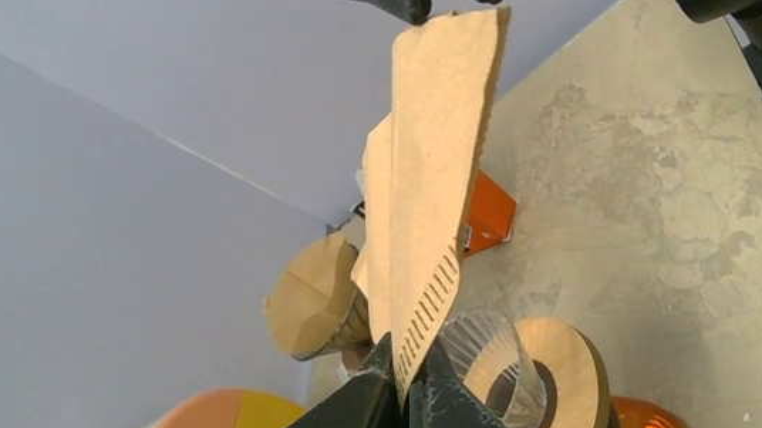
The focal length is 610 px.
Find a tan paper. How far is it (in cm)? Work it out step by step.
Location: (309, 302)
Opposite edges: (277, 346), (351, 245)
Apparent size = √((351 - 277)² + (346 - 245)²) = 125 px
Actual size ≈ 10.3 cm
Distance = focal length · actual size / apparent size = 610 · 10.3 / 125 = 50.3 cm
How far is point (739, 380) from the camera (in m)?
0.429
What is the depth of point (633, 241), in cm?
55.9
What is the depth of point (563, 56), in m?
0.783
